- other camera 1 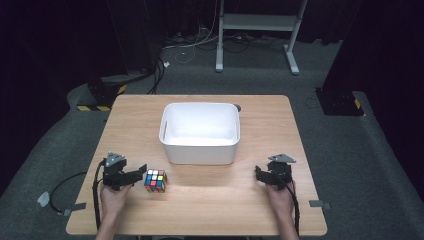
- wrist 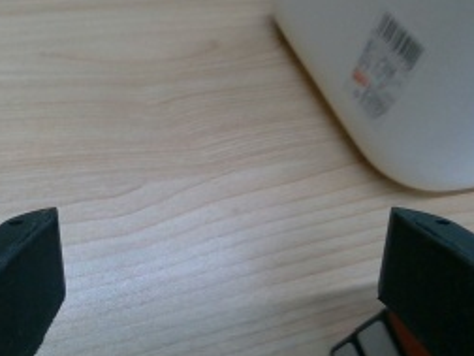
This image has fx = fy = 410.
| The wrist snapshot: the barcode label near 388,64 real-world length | 3.6cm |
